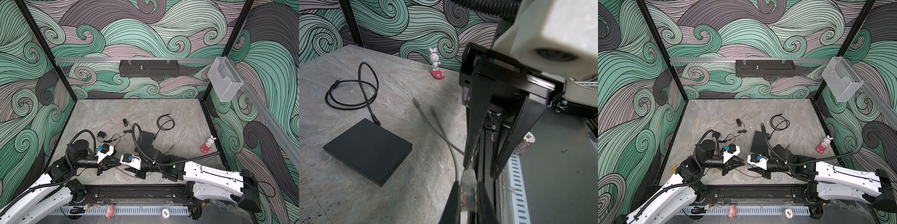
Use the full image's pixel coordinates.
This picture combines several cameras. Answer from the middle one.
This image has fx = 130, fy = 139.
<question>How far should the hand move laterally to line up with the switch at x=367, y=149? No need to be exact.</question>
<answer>It's 23 cm left.</answer>
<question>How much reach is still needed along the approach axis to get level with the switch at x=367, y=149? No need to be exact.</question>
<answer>17 cm more.</answer>
